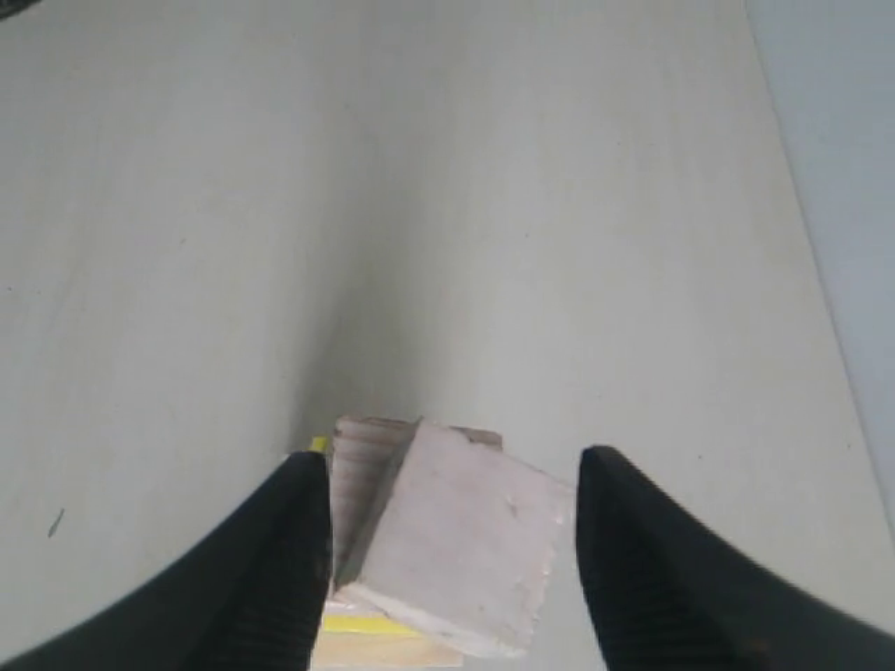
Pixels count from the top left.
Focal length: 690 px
[request] How far away from the fingertips is the smallest pale wooden cube?
Options: 5.1 cm | 3.6 cm
[reply] 3.6 cm
